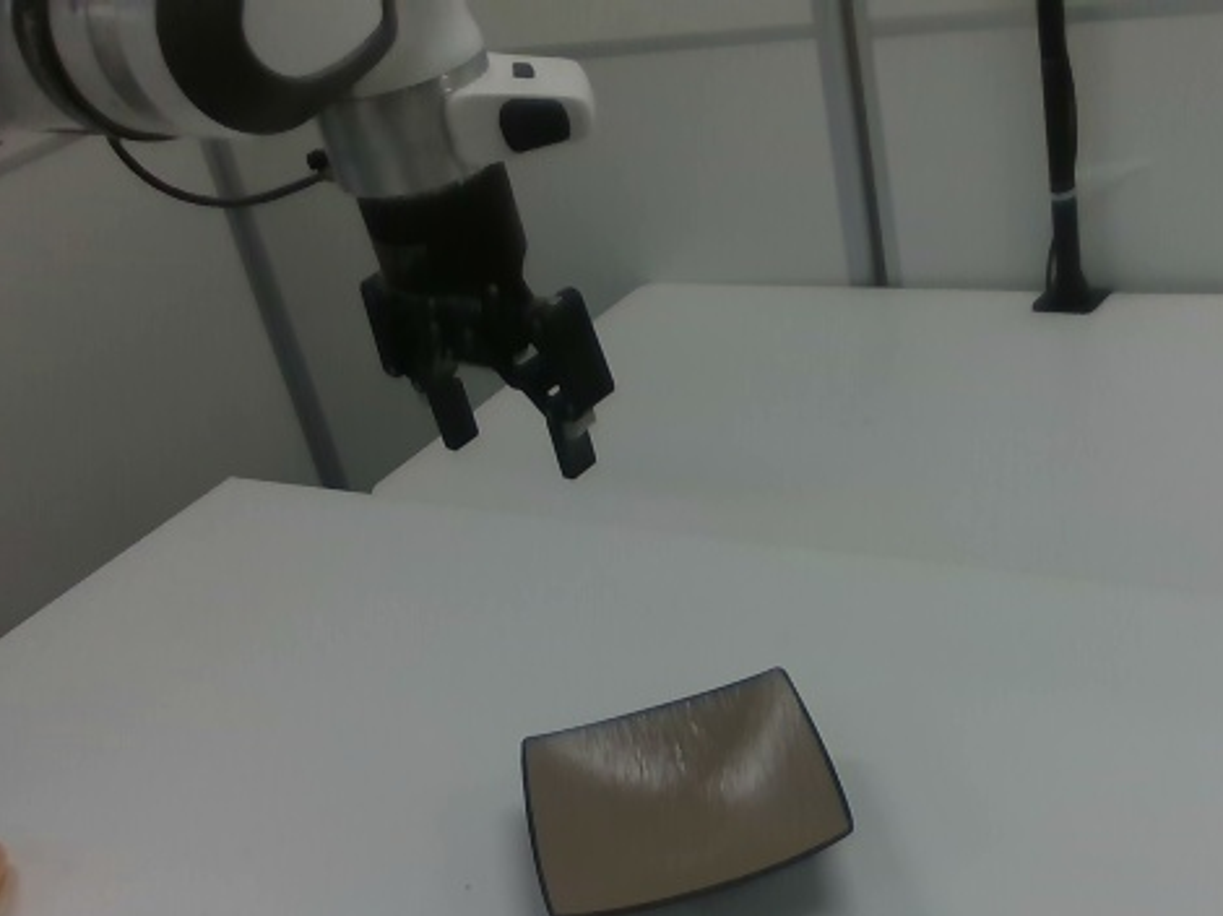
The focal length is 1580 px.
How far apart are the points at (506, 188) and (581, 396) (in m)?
0.108
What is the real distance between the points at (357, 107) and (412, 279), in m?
0.089
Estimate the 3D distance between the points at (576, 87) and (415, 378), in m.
0.200
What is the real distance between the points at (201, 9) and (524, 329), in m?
0.240
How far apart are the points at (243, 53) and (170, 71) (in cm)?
2.9
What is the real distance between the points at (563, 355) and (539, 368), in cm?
3.4
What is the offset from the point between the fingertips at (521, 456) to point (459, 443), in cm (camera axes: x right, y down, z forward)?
-3.8, -1.0, 2.0
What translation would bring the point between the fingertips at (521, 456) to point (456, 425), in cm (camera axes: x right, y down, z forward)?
-3.9, -1.9, 1.5
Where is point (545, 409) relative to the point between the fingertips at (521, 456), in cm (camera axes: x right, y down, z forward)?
2.0, -1.8, -6.0
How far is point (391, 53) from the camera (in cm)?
70.3
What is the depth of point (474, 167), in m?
0.763
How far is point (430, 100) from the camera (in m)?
0.721
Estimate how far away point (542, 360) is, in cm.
81.6
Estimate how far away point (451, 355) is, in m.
0.839
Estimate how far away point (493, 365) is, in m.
0.812
